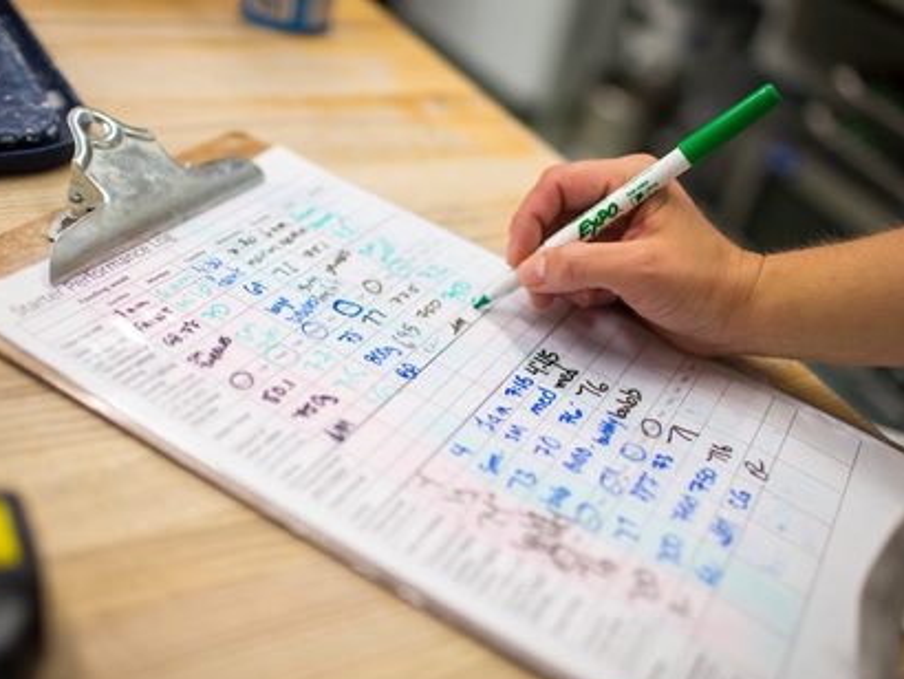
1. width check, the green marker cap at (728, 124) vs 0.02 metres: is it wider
no
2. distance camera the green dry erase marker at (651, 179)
around 0.408 metres
